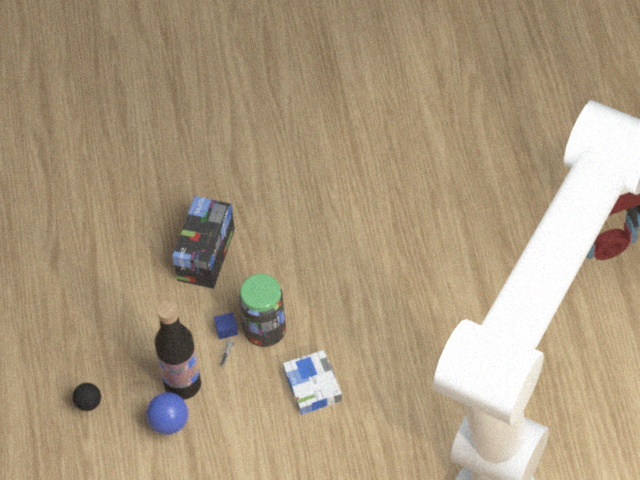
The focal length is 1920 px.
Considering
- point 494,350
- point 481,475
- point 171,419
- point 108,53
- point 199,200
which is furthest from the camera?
point 108,53

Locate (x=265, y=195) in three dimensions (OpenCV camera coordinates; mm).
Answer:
(-93, -76, 3270)

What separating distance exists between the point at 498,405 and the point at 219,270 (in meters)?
0.86

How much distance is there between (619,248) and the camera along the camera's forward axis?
2.96 meters

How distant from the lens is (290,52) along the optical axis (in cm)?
343.6

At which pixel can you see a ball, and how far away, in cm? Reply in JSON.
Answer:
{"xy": [86, 396], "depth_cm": 302.3}

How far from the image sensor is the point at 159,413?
2.98 m

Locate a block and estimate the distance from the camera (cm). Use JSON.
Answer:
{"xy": [226, 325], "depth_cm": 310.2}

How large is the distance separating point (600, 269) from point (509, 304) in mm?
697

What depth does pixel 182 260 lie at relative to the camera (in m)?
3.12

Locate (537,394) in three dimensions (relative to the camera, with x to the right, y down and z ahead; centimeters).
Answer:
(34.5, 24.5, 304.1)

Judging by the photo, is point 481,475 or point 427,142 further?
point 427,142

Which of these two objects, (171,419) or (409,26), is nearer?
(171,419)

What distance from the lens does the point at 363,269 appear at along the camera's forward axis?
318.1 centimetres

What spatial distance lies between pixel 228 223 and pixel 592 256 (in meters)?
0.62

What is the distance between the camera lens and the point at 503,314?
8.176 feet

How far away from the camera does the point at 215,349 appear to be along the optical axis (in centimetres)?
311.0

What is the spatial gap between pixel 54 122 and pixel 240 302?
0.57 meters

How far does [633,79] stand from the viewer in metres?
3.37
